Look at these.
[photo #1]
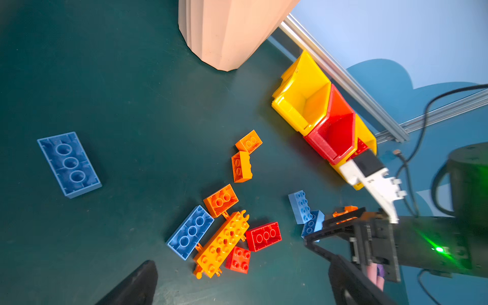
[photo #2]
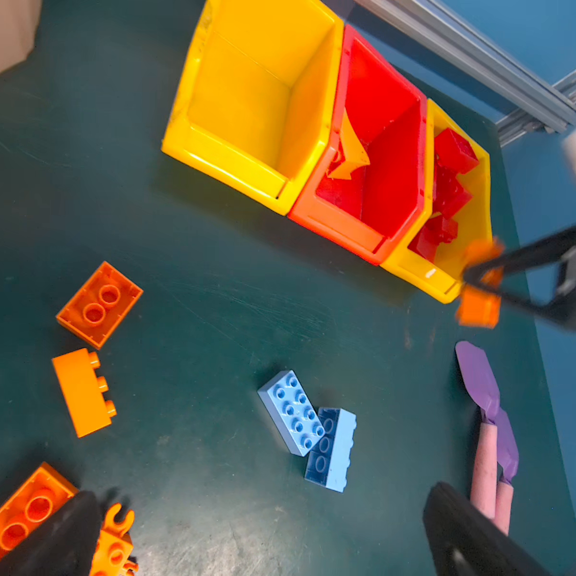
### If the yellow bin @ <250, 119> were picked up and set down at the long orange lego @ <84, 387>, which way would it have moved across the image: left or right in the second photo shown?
Left

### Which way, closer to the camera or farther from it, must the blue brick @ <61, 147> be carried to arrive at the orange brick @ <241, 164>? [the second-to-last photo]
Farther

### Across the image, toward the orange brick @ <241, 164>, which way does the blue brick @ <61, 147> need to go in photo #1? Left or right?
Right

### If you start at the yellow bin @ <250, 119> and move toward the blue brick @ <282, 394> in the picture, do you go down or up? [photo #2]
Down

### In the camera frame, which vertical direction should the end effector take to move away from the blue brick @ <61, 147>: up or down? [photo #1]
Down

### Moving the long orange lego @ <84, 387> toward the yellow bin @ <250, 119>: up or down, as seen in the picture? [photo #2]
Up

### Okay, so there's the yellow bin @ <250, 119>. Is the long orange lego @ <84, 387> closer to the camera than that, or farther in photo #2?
Closer

